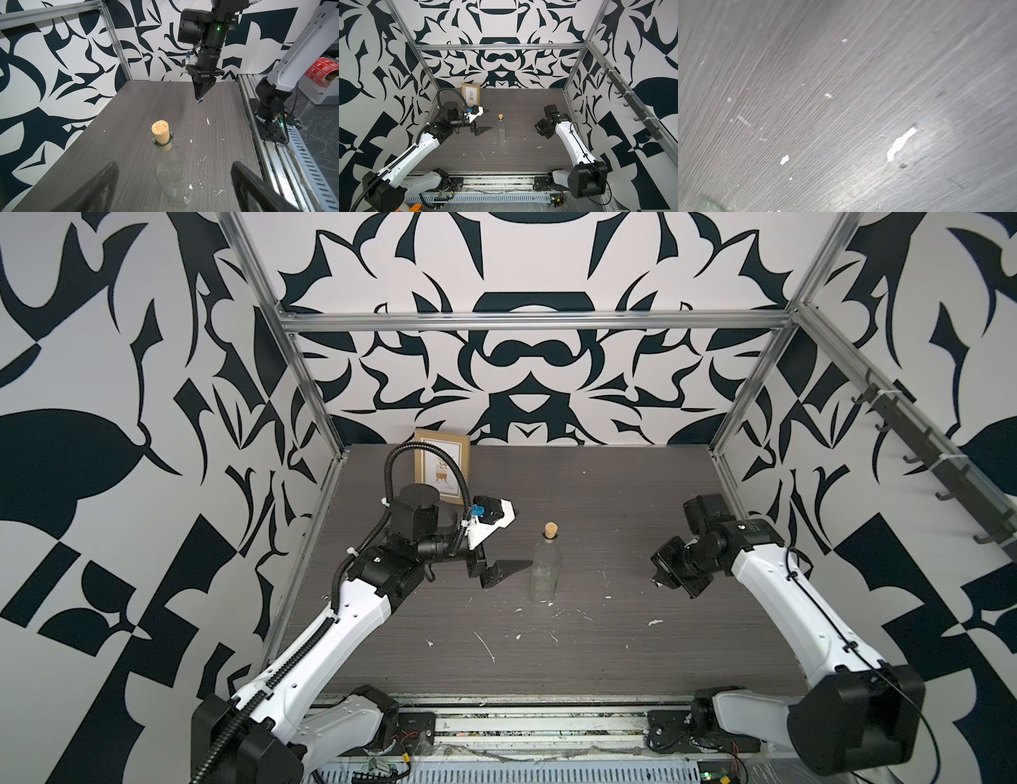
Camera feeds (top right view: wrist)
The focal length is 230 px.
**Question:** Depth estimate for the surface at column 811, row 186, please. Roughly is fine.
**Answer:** 233 millimetres, roughly.

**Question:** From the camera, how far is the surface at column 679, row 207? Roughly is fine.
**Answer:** About 286 millimetres from the camera.

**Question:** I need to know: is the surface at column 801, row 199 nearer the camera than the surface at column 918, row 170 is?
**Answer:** no

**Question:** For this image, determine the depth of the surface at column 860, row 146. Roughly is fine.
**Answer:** Depth: 210 millimetres.

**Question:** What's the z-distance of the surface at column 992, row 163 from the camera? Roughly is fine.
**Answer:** About 198 millimetres from the camera.

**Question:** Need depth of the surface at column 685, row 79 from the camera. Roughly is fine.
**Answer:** Estimated at 213 millimetres.

